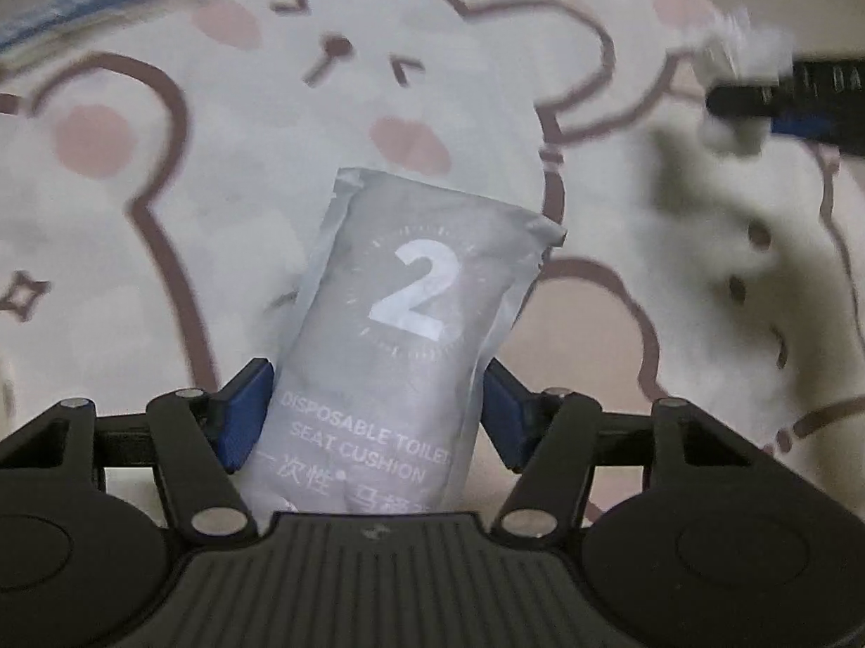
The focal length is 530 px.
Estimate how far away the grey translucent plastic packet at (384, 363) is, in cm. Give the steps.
Real span ≈ 5.3 cm
Edges: (291, 331), (481, 397)
Span in the image = √((481 - 291)² + (397 - 331)²) = 201 px
Depth = focal length × real span / span in the image = 530 × 5.3 / 201 = 14.0 cm
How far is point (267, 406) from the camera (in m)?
0.130
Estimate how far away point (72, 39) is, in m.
0.256
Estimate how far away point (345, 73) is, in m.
0.288
